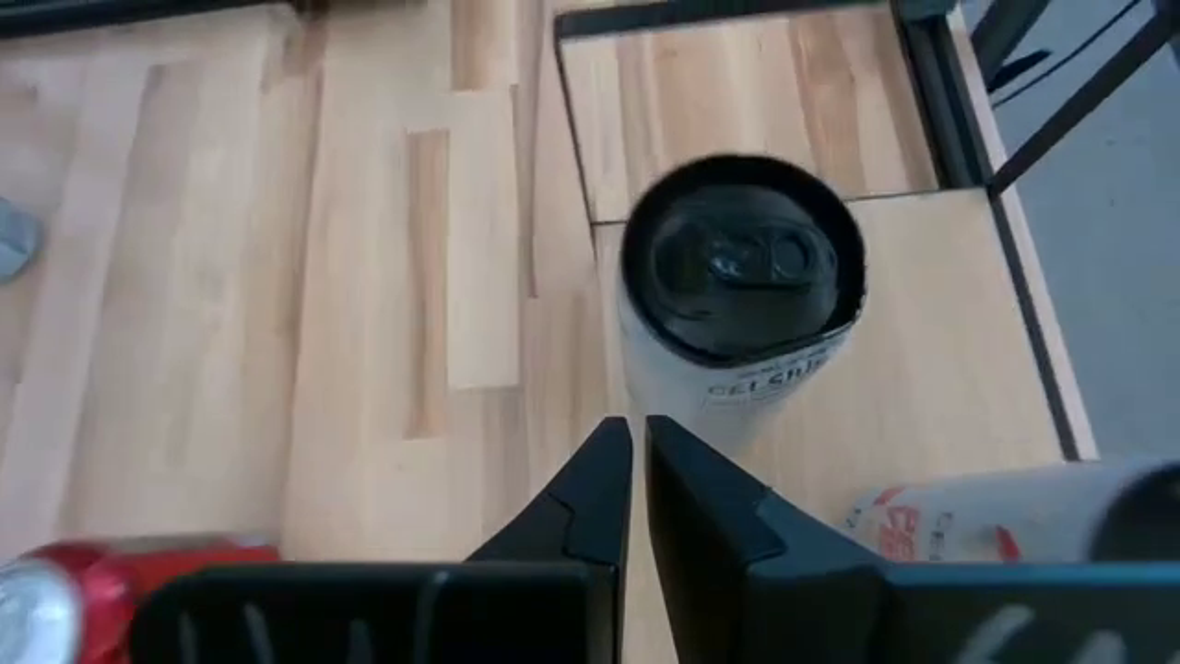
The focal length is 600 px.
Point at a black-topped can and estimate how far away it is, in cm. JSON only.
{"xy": [743, 246], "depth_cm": 13.5}
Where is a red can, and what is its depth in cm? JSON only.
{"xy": [76, 587], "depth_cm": 21.1}
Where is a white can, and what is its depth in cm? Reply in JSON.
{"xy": [1072, 513], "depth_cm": 11.9}
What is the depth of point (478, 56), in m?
0.41
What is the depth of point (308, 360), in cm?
35.8
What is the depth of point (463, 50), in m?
0.41
